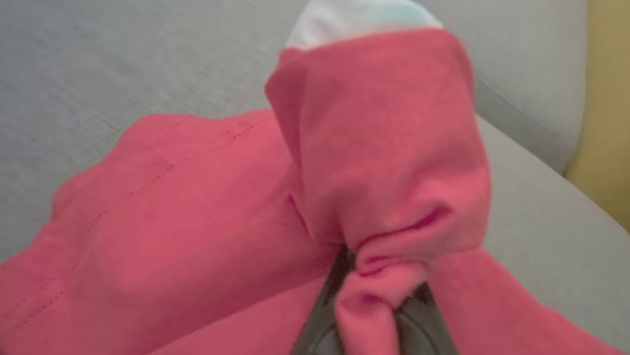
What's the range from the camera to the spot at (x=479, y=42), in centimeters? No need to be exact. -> 48
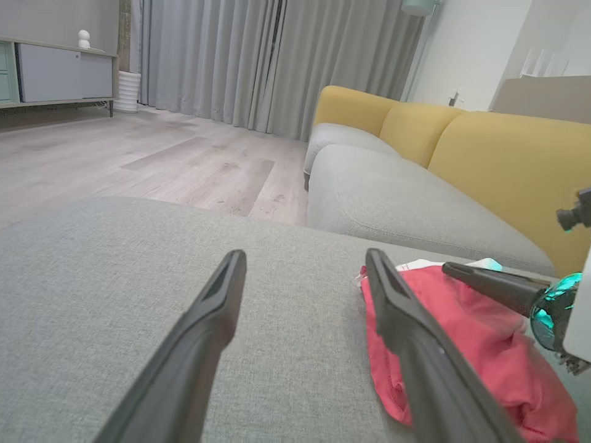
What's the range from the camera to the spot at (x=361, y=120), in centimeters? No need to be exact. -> 271
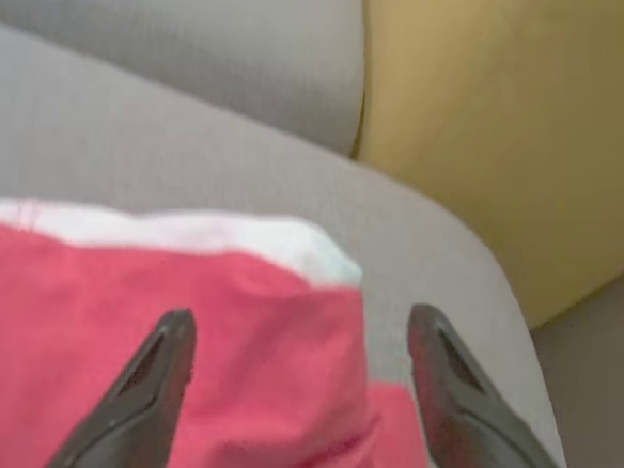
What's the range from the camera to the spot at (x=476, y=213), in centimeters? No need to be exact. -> 49
